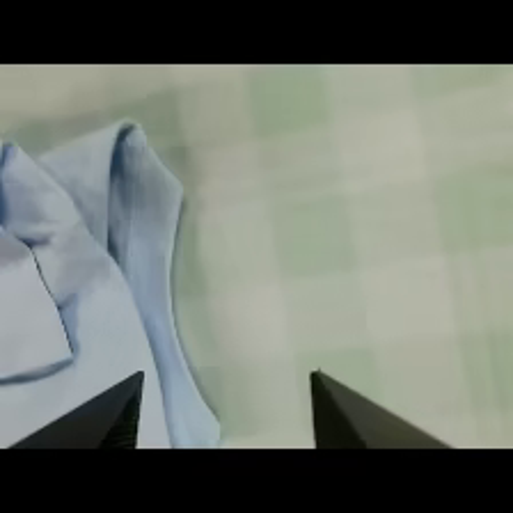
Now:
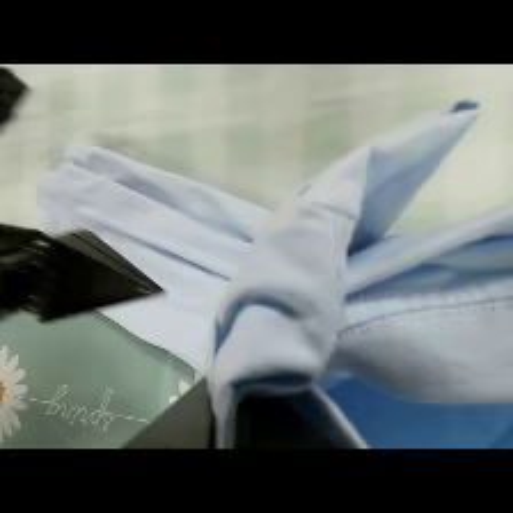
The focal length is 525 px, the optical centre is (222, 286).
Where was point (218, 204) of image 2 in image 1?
out of view
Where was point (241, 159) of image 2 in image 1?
out of view
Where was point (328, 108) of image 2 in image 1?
out of view
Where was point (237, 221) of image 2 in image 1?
out of view
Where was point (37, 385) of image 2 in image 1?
out of view
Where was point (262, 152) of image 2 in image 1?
out of view
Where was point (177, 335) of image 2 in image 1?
out of view
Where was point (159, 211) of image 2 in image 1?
out of view
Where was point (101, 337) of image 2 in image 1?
out of view
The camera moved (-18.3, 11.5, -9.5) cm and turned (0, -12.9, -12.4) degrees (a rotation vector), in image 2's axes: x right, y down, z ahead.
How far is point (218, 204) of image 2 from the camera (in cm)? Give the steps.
Same point in image 1: out of view, so can't triangulate
Depth by eye ≈ 48.4 cm
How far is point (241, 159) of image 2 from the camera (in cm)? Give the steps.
Same point in image 1: out of view, so can't triangulate
Depth by eye ≈ 48.5 cm
